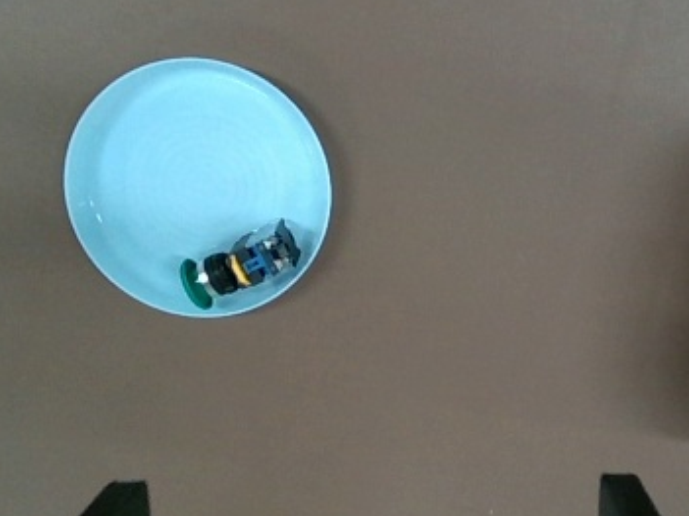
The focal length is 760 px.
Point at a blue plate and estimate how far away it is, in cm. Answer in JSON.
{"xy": [189, 155], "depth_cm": 54.0}
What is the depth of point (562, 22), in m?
0.527
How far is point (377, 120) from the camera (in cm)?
53.9
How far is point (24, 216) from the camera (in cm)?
54.9
